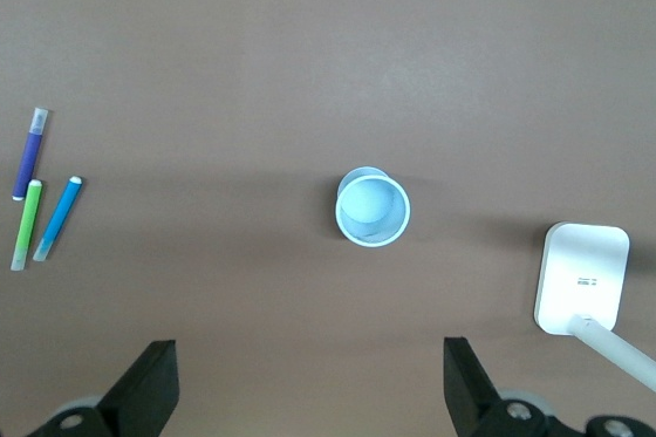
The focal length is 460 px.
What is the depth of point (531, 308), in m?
0.674
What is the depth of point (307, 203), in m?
0.642
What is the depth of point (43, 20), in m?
0.597
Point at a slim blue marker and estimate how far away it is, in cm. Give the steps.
Location: (40, 115)
Edge pixels: (18, 199), (42, 108)
Span in pixels = sqrt((42 - 18)**2 + (199 - 108)**2) = 94 px
Actual span ~ 12.9 cm
Depth = focal length * actual span / span in pixels = 460 * 12.9 / 94 = 63.1 cm
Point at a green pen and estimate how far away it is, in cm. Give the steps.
Location: (35, 186)
Edge pixels: (16, 269), (36, 180)
Span in pixels = sqrt((36 - 16)**2 + (269 - 180)**2) = 91 px
Actual span ~ 13.2 cm
Depth = focal length * actual span / span in pixels = 460 * 13.2 / 91 = 66.7 cm
